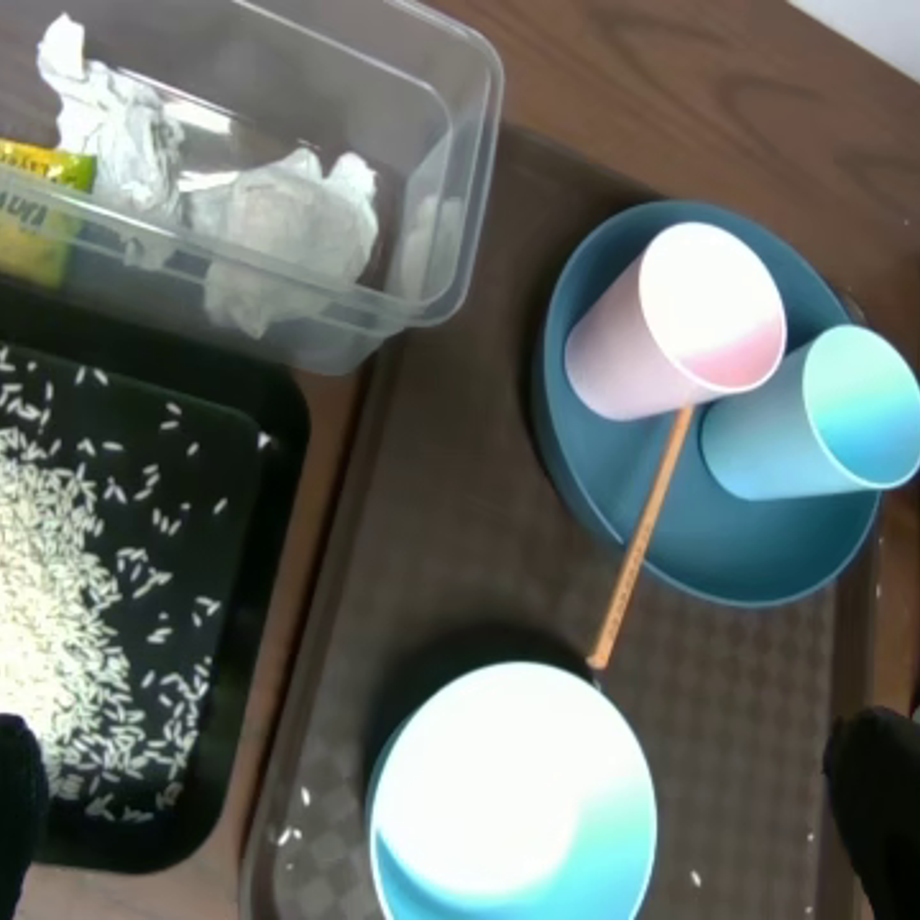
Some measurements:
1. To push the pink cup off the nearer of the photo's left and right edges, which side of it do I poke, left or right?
Left.
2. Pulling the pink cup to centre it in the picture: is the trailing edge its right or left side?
Right.
